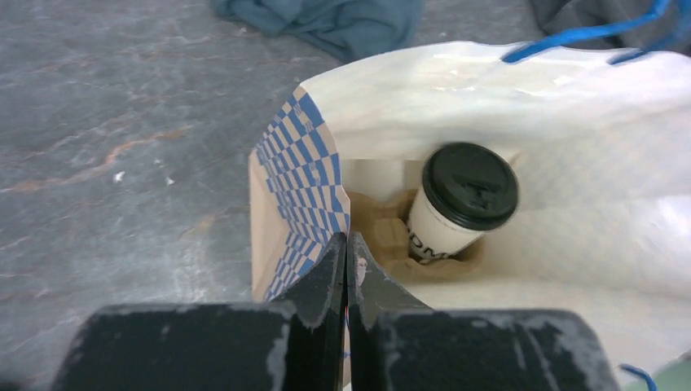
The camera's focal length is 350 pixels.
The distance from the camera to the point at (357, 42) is 16.0 inches.
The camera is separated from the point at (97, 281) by 13.6 inches.
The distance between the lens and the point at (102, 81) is 14.0 inches.
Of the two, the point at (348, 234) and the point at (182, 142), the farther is the point at (182, 142).
